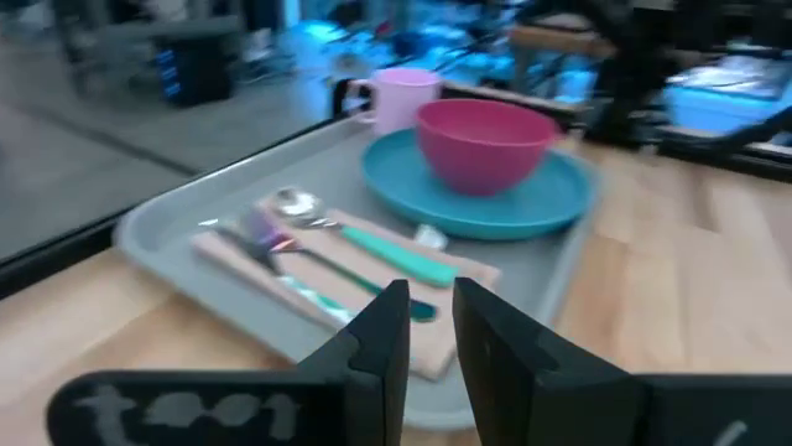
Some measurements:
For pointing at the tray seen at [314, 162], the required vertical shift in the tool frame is down.
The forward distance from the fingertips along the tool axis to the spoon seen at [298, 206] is 28.6 centimeters.
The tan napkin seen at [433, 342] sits 27.1 centimeters from the camera.
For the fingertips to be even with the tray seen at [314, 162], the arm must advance 40.7 centimeters.
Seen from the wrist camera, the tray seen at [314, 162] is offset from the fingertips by 11.8 centimeters to the left.
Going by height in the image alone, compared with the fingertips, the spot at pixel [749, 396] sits lower.
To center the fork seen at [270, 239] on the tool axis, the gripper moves 12.7 centimeters to the left and 7.8 centimeters down.
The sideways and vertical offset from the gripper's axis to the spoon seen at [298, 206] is 11.1 centimeters to the left and 6.1 centimeters down.
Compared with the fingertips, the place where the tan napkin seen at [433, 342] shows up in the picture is lower.
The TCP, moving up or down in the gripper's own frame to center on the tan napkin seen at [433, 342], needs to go 11.0 centimeters down.
